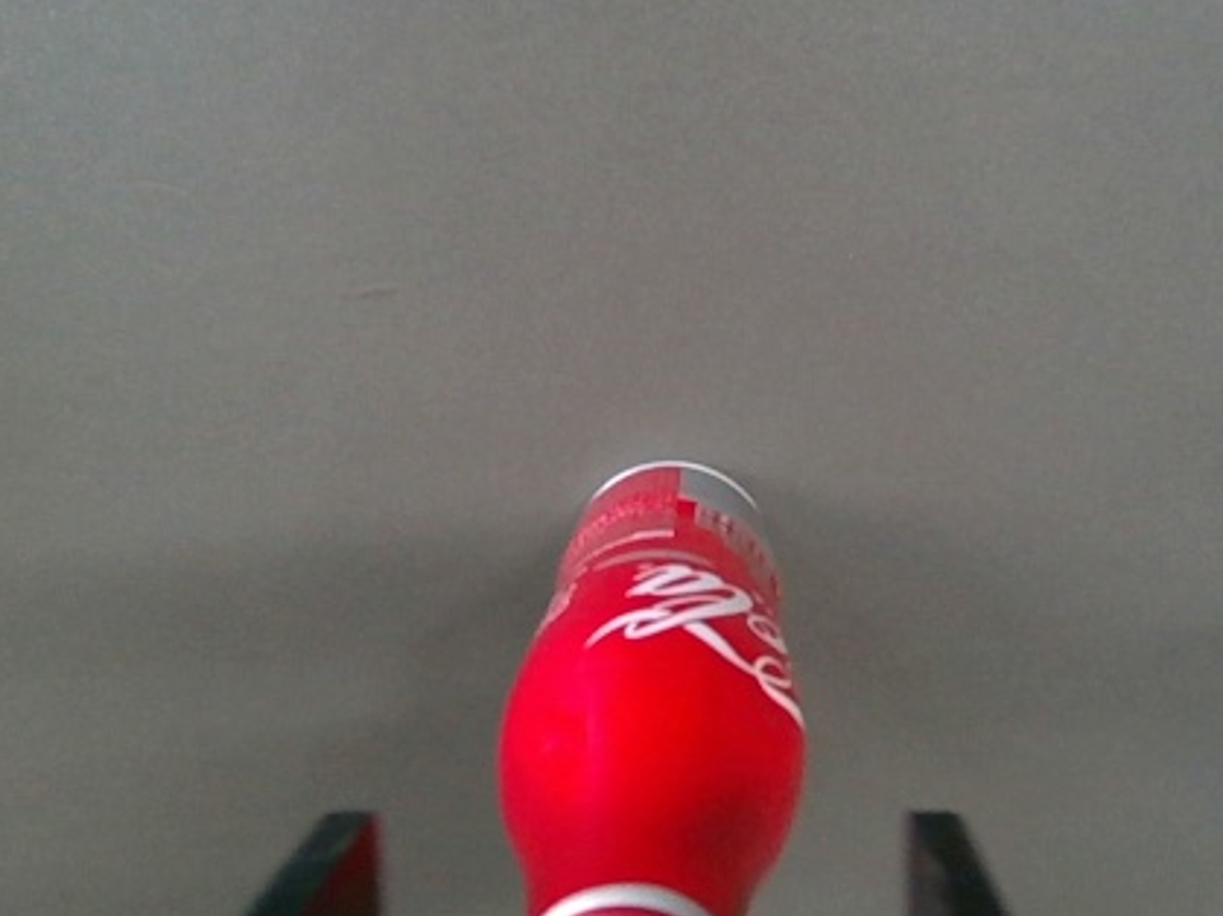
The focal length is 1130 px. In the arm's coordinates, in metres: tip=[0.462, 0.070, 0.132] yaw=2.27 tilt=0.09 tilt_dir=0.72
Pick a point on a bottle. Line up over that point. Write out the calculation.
Bottle: pixel (649, 748)
Spot straight below the gripper: (628, 851)
Offset right in the picture ≈ 0.004 m
Offset up in the picture ≈ 0.020 m
Picture right, in the arm's axes = (cos(yaw), sin(yaw)) = (cos(2.27), sin(2.27)) = (-0.644, 0.765)
Picture up, in the arm's axes = (-sin(yaw), cos(yaw)) = (-0.765, -0.644)
Move = offset right × picture right + offset up × picture up = 0.004 × (-0.644, 0.765) + 0.020 × (-0.765, -0.644) = (-0.018, -0.010) m
Target = tip + move = (0.462, 0.070) + (-0.018, -0.010) = (0.444, 0.060) m
Distance to move = √((-0.018)² + (-0.010)²) = 0.021 m
Lined up before the move (within 0.02 m)? 0.021 ≥ 0.02, so no
